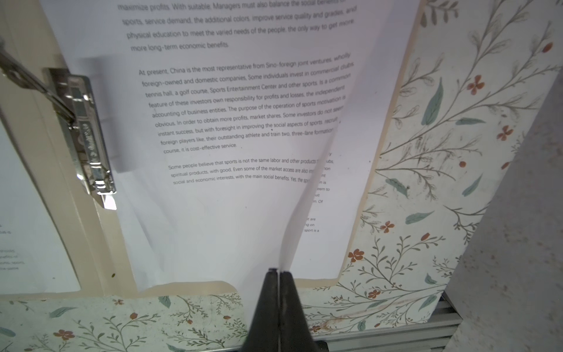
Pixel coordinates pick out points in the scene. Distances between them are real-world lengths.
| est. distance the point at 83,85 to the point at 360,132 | 19 centimetres |
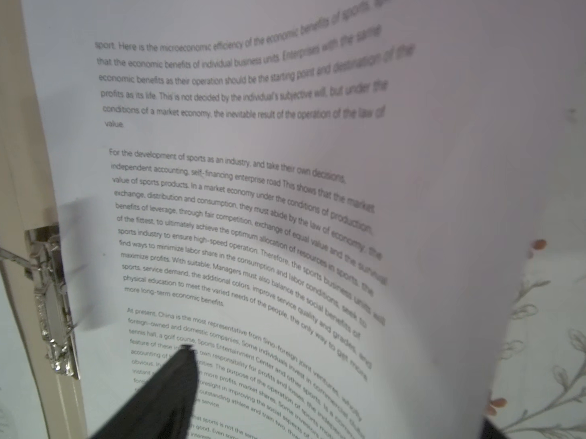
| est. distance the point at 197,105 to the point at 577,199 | 16 centimetres |
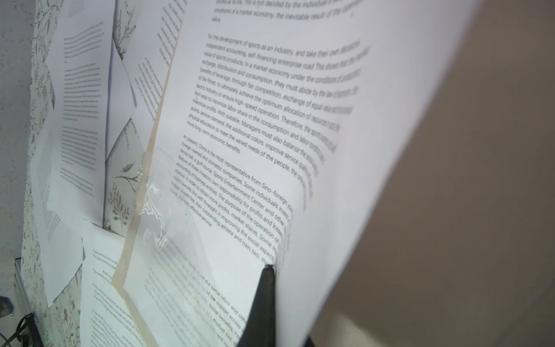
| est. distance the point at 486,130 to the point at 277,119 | 9 centimetres |
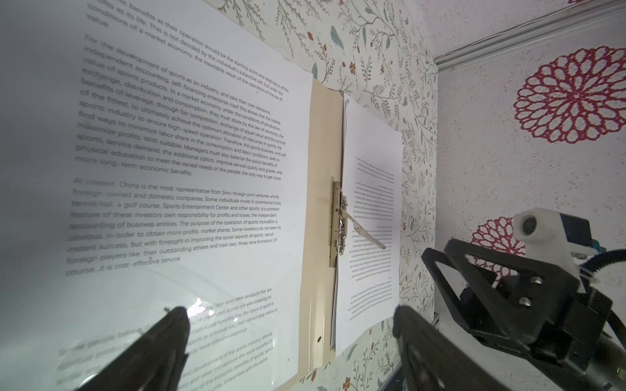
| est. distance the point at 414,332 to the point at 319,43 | 28 centimetres |
